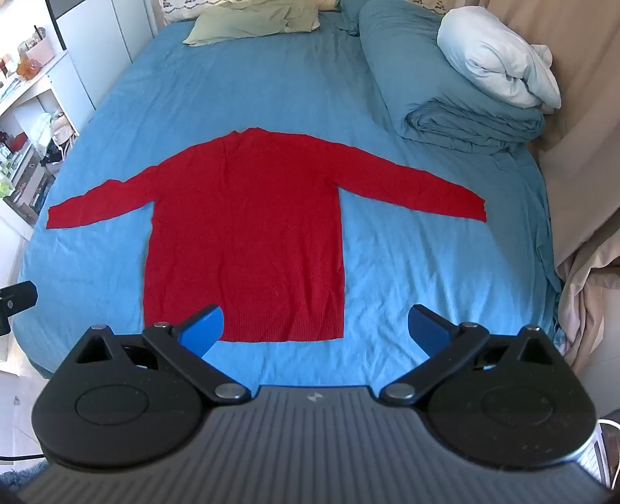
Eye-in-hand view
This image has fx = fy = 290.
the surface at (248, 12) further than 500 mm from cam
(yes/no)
yes
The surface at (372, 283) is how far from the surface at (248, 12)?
approx. 154.0 cm
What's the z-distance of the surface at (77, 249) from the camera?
approx. 59.5 cm
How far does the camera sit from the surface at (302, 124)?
approx. 86.2 cm
